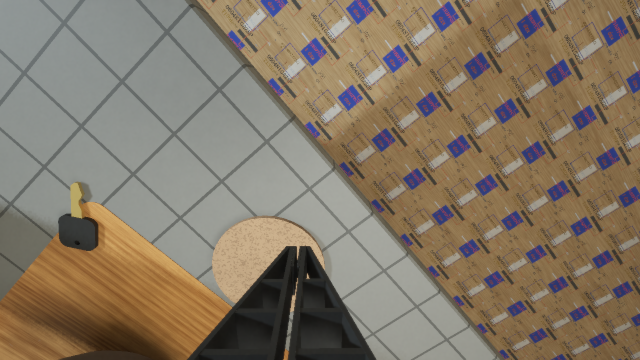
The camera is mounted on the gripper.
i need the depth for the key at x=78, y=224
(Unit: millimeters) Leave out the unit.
227
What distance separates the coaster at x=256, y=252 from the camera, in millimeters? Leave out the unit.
232
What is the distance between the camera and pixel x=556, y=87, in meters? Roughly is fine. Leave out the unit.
1.02
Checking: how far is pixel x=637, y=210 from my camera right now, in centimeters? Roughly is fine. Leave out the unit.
116
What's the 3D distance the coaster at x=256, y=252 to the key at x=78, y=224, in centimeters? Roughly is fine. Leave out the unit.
14
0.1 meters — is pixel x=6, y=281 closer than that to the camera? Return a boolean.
false
